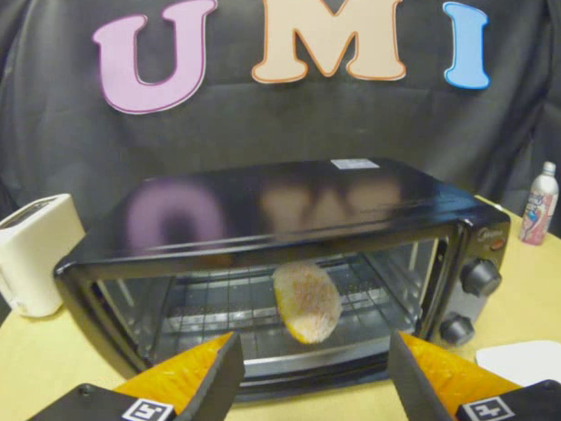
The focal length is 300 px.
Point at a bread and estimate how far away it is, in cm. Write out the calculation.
Location: (306, 301)
Opposite edges: (277, 308), (340, 297)
Size in pixels = √((340 - 277)² + (308 - 297)²) = 64 px
Physical size ≈ 5.1 cm
Depth = focal length · physical size / size in pixels = 300 · 5.1 / 64 = 23.9 cm
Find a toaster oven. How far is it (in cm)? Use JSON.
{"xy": [281, 248], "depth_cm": 16.4}
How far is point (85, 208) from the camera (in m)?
0.587
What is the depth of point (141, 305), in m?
0.211
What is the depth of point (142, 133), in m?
0.549
